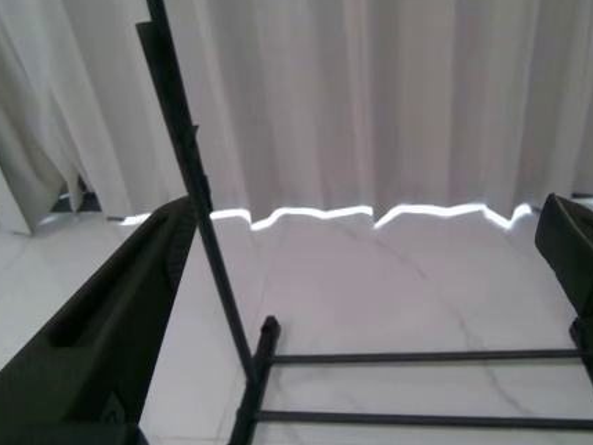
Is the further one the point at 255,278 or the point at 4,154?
the point at 4,154

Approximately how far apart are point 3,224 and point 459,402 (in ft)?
5.125

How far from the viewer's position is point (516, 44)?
1152mm

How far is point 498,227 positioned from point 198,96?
101.5 cm

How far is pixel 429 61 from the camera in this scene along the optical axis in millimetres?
1235

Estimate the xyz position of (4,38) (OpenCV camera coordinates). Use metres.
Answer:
(-0.867, -0.552, 1.399)

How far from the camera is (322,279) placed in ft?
4.148

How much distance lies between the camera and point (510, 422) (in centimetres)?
82.0

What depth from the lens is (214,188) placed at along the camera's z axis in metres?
1.554

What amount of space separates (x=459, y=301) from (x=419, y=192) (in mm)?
459

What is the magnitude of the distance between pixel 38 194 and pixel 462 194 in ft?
4.841

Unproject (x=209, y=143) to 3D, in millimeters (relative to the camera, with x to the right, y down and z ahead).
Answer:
(-275, -256, 1472)

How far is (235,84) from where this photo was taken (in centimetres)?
135.6

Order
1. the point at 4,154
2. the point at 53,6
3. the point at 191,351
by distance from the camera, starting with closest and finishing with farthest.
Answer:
the point at 191,351 < the point at 53,6 < the point at 4,154

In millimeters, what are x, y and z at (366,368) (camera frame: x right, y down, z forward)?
(158, 324, 985)

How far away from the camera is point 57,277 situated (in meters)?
1.407

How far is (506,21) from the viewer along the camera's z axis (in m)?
1.142

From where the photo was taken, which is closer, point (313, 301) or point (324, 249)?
point (313, 301)

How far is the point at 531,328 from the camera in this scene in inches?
40.29

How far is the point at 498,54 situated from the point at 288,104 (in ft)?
2.033

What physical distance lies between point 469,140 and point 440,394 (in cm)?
78.4

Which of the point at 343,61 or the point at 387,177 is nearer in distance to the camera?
the point at 343,61

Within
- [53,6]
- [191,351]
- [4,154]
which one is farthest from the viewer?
[4,154]
